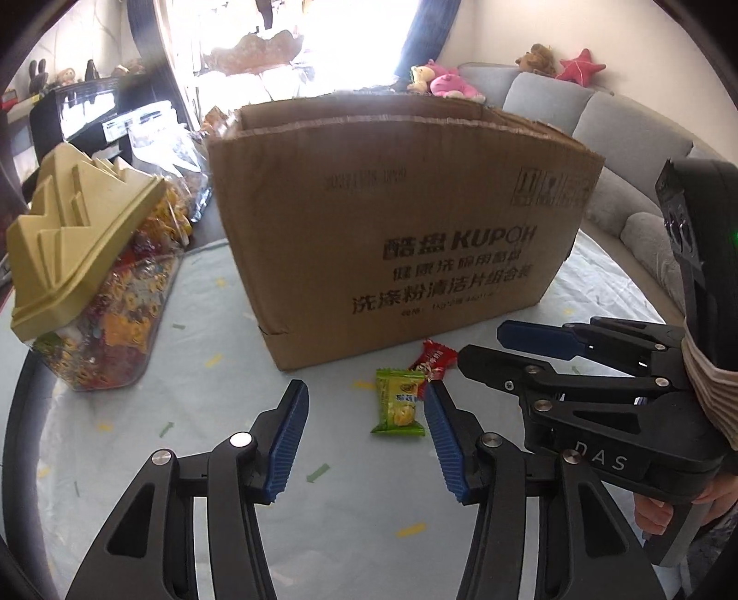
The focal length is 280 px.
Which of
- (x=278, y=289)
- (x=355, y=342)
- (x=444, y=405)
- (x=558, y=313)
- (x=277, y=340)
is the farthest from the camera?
(x=558, y=313)

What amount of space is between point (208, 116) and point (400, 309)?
44.4 centimetres

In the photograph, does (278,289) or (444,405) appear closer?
(444,405)

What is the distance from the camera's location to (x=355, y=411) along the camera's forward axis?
6.49 inches

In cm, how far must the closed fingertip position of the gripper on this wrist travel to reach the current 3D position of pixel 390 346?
6.9

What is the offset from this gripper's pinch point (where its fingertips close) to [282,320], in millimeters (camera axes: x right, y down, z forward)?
(-43, -31, 12)

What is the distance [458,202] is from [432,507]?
6.10 inches

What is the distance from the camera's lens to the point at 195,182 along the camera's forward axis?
373 millimetres

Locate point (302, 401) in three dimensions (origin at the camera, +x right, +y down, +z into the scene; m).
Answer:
(-0.025, 0.035, 0.107)

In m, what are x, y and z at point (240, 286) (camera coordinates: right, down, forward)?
(-0.114, -0.024, 0.239)

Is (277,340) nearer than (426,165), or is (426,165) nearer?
(426,165)

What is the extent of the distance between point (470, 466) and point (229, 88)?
14.173ft

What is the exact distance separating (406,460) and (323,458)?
0.153 feet

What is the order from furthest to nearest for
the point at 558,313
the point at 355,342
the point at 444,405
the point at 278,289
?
the point at 558,313, the point at 355,342, the point at 278,289, the point at 444,405

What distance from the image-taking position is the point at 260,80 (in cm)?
264.4

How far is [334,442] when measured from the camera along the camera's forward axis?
15.1cm

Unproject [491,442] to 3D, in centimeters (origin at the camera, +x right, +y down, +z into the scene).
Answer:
(3.7, 3.8, 7.2)

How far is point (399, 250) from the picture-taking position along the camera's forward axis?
0.427 feet

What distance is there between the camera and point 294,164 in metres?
0.087

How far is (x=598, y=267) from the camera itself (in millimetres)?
274

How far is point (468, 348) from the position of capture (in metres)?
0.139

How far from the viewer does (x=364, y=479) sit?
0.447 feet

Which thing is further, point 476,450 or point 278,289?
point 278,289

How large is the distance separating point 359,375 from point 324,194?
0.119 m

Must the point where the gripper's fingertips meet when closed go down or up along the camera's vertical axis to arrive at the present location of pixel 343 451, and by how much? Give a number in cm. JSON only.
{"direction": "down", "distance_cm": 4.3}

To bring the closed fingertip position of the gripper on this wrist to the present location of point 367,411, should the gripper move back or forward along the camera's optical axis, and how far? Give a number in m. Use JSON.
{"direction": "forward", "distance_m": 0.034}

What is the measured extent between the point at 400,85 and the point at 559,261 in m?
2.181
